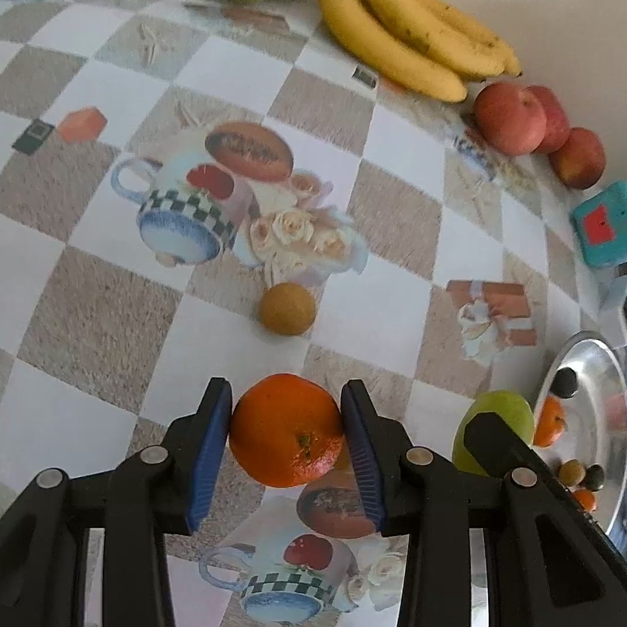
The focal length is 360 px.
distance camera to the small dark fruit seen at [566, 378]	214 mm
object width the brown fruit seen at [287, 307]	26 mm
